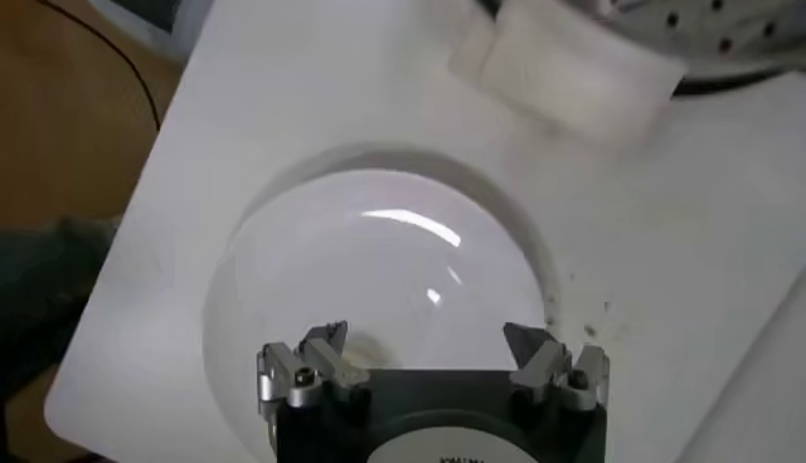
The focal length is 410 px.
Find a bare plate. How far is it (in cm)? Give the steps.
Location: (378, 264)
Endpoints: (204, 307), (523, 254)
Size in the image = sqrt((523 - 204)^2 + (307 - 254)^2) = 323 px
Real size: about 28.8 cm
Distance from the camera = focal length * real size / size in the image = 410 * 28.8 / 323 = 36.6 cm
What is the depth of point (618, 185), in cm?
38.0
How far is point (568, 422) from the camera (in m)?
0.14
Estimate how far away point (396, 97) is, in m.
0.37
